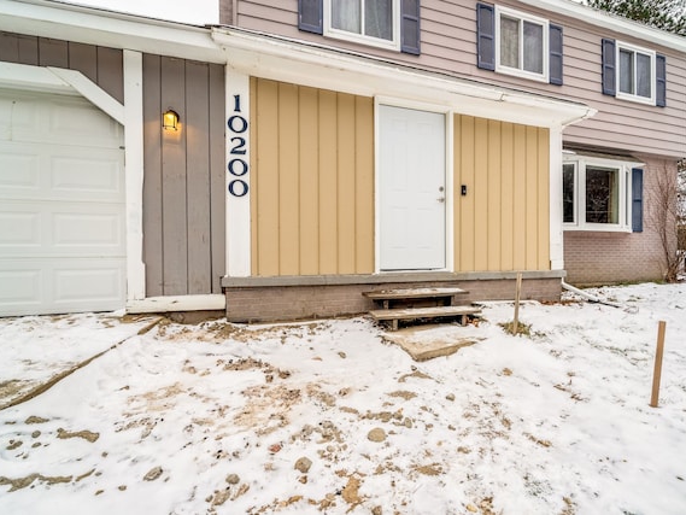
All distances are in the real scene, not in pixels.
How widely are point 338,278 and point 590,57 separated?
6.71 meters

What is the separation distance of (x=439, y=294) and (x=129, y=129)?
3.49 meters

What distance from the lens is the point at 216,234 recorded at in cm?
346

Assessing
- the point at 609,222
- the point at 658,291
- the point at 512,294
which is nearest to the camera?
the point at 512,294

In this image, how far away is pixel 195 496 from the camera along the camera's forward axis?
4.25 ft

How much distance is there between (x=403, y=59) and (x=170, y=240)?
408 cm

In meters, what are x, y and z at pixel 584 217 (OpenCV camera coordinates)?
(4.67, -0.77, 6.17)

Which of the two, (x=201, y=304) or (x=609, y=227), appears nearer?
(x=201, y=304)

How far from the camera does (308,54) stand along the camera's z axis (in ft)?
10.6

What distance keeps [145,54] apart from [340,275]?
2889 mm

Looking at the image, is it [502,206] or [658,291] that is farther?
[658,291]

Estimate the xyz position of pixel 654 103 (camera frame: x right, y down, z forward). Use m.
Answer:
(6.44, -3.19, 6.54)

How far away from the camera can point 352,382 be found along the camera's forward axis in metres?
2.18

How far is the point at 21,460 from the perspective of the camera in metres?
1.48

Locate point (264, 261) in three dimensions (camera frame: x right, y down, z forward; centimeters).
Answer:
(-80, 4, 345)

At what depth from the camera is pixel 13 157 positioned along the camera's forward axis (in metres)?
3.31

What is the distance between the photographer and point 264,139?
3.46m

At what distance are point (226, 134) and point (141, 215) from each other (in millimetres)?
1139

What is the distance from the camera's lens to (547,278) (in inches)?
175

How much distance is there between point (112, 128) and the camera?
11.4 ft

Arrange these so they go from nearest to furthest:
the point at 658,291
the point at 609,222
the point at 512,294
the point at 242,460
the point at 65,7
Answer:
the point at 242,460 < the point at 65,7 < the point at 512,294 < the point at 658,291 < the point at 609,222

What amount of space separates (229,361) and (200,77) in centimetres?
280
